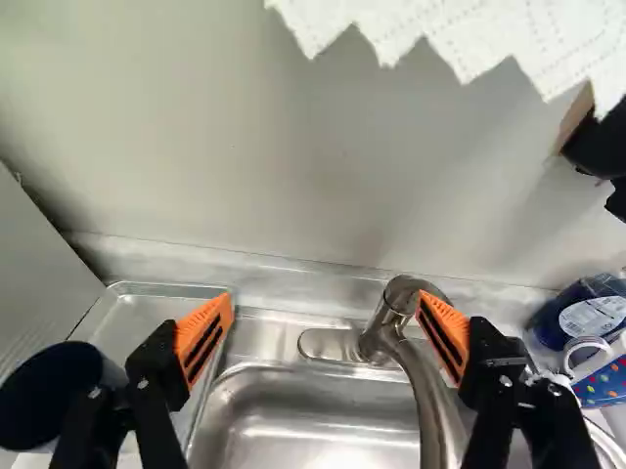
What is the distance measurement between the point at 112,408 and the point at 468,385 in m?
0.167

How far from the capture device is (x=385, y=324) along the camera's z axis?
32.1 centimetres

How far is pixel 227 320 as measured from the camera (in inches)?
7.01

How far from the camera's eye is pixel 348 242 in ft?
1.276

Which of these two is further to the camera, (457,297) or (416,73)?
(457,297)

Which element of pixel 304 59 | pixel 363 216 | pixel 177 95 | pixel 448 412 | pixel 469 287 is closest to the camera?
pixel 448 412

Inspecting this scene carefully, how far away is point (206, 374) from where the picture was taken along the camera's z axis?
0.350 m

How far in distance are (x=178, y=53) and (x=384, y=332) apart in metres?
0.394

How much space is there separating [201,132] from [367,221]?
9.71 inches

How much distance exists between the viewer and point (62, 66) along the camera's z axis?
0.233m

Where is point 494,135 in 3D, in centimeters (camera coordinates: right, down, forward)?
(19.3, -12.3, 25.9)

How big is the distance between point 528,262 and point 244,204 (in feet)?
1.578

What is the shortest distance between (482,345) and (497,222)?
29.9cm

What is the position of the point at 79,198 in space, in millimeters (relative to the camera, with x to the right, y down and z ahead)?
(-375, -71, 354)

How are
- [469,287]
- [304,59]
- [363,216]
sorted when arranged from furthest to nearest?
[469,287], [363,216], [304,59]

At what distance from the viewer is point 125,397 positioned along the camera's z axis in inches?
4.01

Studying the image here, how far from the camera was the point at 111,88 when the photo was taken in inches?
9.73

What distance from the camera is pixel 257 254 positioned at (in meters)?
0.420

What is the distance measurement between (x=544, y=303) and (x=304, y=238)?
18.17 inches

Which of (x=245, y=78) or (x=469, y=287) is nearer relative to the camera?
(x=245, y=78)

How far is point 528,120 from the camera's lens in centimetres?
24.6

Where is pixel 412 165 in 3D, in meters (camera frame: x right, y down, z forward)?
(0.112, -0.098, 0.290)

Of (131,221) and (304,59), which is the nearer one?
(304,59)
